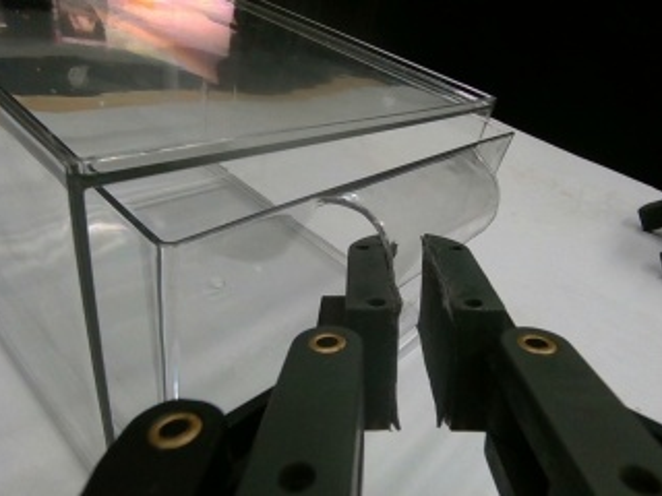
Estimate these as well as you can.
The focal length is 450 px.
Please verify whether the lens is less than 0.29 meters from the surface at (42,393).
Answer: Yep
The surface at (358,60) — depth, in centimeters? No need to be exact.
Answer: 21 centimeters
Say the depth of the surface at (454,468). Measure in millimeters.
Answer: 162 millimeters
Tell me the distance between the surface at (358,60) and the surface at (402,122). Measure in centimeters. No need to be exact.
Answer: 10 centimeters
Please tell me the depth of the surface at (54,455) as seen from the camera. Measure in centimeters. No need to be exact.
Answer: 14 centimeters
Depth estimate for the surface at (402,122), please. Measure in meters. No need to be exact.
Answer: 0.12 meters
